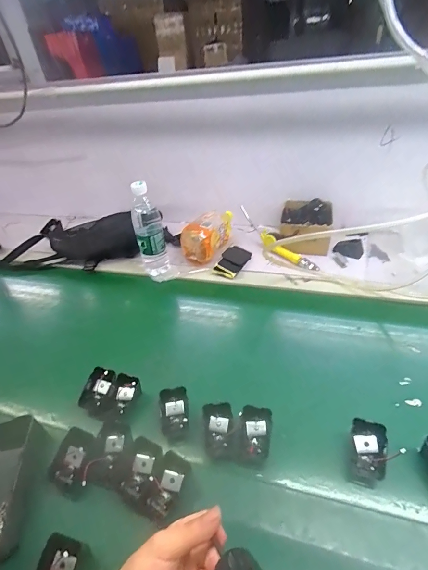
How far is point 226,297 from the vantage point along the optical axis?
2.432ft

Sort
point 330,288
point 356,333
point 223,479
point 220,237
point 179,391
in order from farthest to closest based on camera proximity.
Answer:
point 220,237 > point 330,288 > point 356,333 > point 179,391 > point 223,479

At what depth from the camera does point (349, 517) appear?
0.379 m

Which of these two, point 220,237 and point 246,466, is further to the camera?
point 220,237

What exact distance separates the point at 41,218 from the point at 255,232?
79.2 centimetres

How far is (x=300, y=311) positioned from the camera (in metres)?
0.673

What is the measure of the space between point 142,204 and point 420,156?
64.4 cm

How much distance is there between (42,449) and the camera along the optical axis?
44.2 centimetres

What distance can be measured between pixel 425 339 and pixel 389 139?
1.546ft

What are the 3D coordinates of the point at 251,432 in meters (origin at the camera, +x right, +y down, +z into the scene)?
(0.055, 0.214, 0.447)

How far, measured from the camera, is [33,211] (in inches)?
43.29

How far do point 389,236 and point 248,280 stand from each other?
0.397 metres

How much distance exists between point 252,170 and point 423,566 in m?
0.862

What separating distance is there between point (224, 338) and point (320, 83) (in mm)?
625

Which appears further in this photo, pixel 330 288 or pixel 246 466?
pixel 330 288

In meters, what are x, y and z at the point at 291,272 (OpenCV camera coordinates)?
(0.185, -0.030, 0.737)

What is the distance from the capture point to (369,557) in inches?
13.84

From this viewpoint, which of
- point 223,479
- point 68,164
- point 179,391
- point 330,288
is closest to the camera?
point 223,479

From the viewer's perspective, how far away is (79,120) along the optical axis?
2.728 feet

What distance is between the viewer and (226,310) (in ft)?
2.460

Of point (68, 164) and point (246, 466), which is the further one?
point (68, 164)

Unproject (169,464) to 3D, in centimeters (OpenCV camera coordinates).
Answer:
(-5.8, 23.8, 40.9)

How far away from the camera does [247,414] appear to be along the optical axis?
17.89 inches
